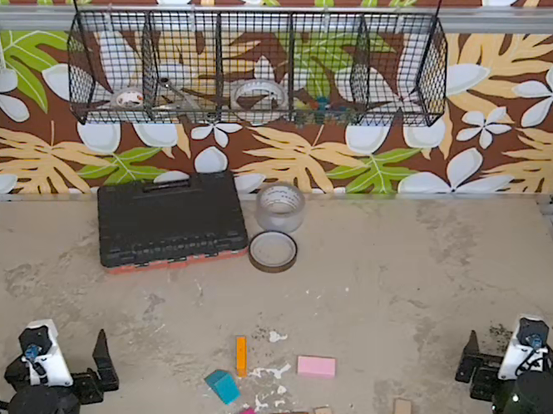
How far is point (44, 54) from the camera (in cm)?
101.1
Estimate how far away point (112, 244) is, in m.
1.09
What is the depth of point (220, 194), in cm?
119.2
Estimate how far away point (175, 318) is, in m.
1.06
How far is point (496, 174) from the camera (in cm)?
122.9
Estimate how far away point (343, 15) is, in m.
0.93
